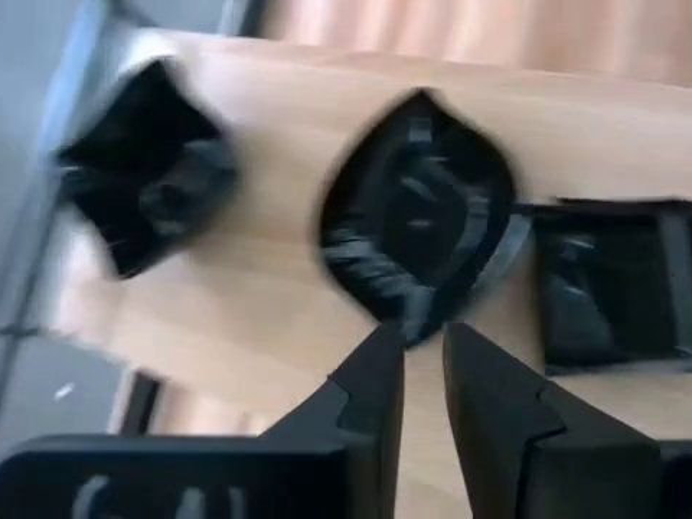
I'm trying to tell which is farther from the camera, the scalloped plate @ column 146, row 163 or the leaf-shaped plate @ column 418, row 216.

the scalloped plate

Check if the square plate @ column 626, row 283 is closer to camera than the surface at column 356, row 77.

yep

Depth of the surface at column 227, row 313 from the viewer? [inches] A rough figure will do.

10 inches

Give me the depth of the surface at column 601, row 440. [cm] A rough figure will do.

5 centimeters

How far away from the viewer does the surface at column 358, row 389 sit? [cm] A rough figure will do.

7 centimeters

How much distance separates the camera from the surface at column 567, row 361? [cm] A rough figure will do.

17 centimeters

